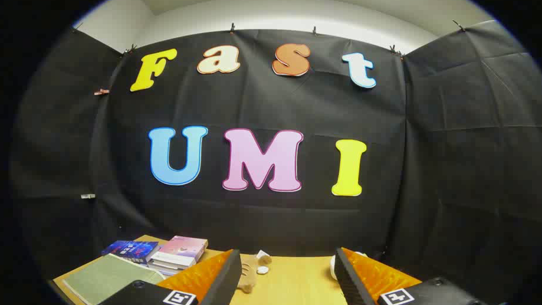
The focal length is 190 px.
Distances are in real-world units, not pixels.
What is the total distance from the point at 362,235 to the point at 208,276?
100.5cm

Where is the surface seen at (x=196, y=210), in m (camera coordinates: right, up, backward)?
(-0.377, -0.320, -0.875)

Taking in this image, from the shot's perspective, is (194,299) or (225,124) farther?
(225,124)

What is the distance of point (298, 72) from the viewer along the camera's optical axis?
97.6 centimetres

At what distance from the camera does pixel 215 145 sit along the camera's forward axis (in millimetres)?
908

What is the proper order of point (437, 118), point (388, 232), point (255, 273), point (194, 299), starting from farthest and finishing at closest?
point (388, 232) → point (437, 118) → point (255, 273) → point (194, 299)

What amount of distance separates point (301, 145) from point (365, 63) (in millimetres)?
752

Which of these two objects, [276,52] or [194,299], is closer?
[194,299]

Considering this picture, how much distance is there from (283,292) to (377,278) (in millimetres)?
566

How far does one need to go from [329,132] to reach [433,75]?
29.85 inches

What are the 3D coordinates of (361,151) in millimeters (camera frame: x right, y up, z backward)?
(454, 12, -907)

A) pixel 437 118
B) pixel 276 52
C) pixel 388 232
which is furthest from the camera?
pixel 276 52

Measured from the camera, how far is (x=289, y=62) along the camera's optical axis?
98.6 cm

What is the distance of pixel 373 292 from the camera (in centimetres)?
6.1

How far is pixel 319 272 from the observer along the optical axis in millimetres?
570

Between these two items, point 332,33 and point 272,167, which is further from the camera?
point 332,33

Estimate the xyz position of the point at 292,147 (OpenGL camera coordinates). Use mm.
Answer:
(99, 26, -904)

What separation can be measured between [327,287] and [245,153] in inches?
28.38

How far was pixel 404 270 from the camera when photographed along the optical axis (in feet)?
2.086

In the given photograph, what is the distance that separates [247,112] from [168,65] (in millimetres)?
689

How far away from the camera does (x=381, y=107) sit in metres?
0.944

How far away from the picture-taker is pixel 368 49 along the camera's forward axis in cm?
101.1

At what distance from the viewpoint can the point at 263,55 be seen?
98.3 cm
